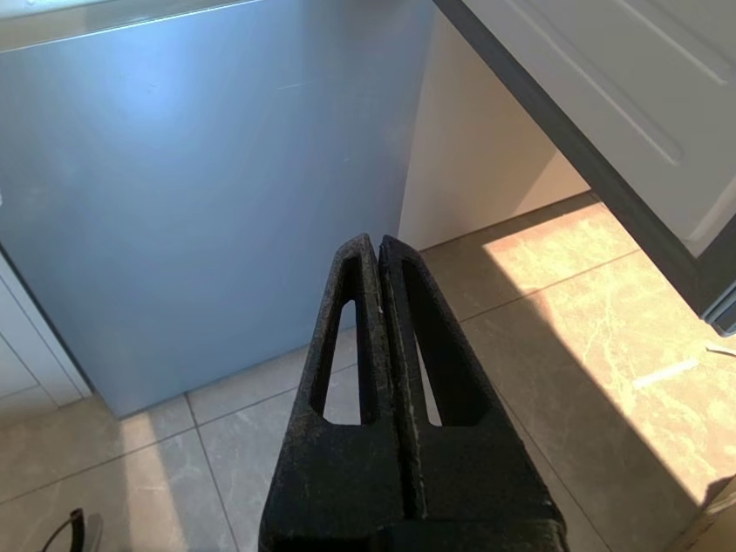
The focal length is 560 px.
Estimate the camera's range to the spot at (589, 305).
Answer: Roughly 1390 millimeters from the viewpoint.
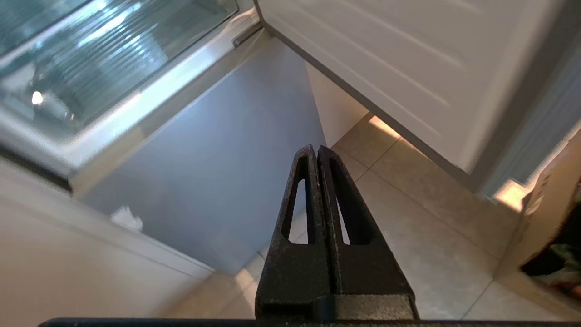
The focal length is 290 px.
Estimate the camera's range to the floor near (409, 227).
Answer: Roughly 1166 millimeters from the viewpoint.
